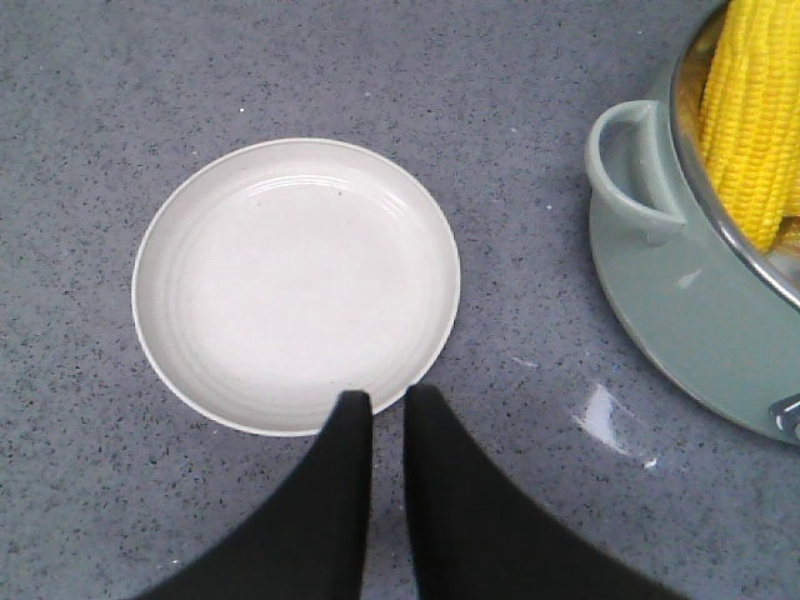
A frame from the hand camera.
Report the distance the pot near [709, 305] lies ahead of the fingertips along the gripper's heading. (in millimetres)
164 millimeters
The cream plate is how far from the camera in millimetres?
390 millimeters
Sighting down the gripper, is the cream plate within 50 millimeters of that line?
no
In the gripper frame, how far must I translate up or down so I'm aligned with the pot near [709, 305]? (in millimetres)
down: 50 millimeters
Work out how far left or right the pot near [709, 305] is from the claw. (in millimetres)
right: 154 millimeters
